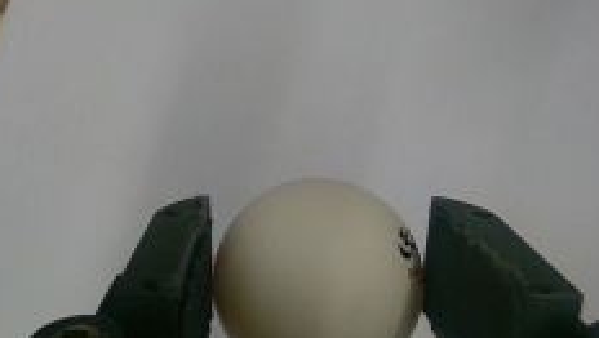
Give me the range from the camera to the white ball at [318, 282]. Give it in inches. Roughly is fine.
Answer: The depth is 3 inches.
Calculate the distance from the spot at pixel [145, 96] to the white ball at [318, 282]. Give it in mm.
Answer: Roughly 251 millimetres.
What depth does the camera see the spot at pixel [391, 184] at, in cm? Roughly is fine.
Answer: Roughly 27 centimetres from the viewpoint.
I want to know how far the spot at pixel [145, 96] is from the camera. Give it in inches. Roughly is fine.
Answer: 12 inches.
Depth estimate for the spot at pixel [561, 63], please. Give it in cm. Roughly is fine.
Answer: Somewhere near 27 centimetres.
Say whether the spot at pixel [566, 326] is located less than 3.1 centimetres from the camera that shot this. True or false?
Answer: False.
